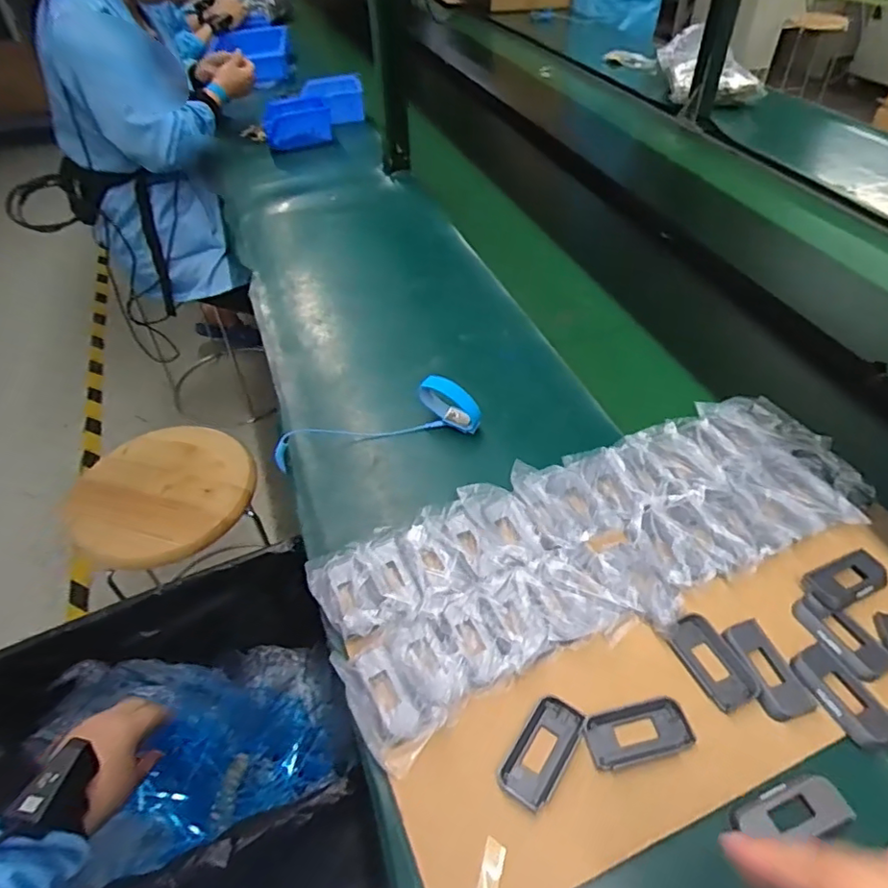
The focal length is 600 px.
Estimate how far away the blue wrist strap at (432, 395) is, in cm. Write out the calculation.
Endpoints: (275, 446), (478, 404)
Physical span ~ 22.8 cm
Span in pixels = sqrt((478 - 275)**2 + (446 - 404)**2) = 207 px
Depth = focal length * physical span / span in pixels = 600 * 22.8 / 207 = 66.1 cm
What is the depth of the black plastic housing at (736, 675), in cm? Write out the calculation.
Endpoints: (677, 621), (747, 704)
Physical span ~ 8.6 cm
Span in pixels = sqrt((747 - 677)**2 + (704 - 621)**2) = 109 px
Depth = focal length * physical span / span in pixels = 600 * 8.6 / 109 = 47.3 cm
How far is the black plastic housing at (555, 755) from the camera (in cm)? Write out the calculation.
Endpoints: (570, 706), (515, 800)
Physical span ~ 8.0 cm
Span in pixels = sqrt((570 - 515)**2 + (800 - 706)**2) = 109 px
Depth = focal length * physical span / span in pixels = 600 * 8.0 / 109 = 44.0 cm
